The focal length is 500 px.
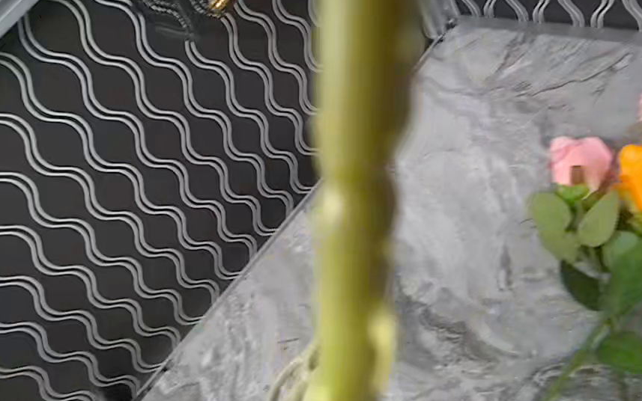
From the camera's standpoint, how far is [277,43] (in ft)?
2.210

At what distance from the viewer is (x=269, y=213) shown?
0.745 metres

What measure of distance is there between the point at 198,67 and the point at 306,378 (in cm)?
36.6

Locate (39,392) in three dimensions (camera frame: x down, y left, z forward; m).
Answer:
(0.224, 0.350, 0.620)

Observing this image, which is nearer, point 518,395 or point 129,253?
point 518,395

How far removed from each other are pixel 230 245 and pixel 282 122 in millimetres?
181

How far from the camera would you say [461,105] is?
2.140ft

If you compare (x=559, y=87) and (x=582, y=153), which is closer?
(x=582, y=153)

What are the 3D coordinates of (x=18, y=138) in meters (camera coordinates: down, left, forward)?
(-0.060, 0.316, 0.528)

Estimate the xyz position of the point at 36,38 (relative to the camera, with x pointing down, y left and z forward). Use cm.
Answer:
(-15.3, 28.7, 51.1)

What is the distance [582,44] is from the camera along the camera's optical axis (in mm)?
605

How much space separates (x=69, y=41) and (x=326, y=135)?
547 millimetres

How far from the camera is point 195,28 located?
1.979 feet

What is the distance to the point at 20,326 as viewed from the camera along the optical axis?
1.918ft

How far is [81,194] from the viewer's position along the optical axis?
1.907 ft

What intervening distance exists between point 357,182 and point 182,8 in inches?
22.81

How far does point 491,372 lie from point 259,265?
336 millimetres

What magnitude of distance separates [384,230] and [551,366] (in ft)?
1.307

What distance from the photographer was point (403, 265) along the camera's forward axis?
550 millimetres

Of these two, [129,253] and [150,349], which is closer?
[129,253]

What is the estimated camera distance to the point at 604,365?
39.2 cm

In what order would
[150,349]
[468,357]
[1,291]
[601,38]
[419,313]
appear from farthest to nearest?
1. [150,349]
2. [601,38]
3. [1,291]
4. [419,313]
5. [468,357]

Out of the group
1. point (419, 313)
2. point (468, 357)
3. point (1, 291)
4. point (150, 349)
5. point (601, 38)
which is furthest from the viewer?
point (150, 349)
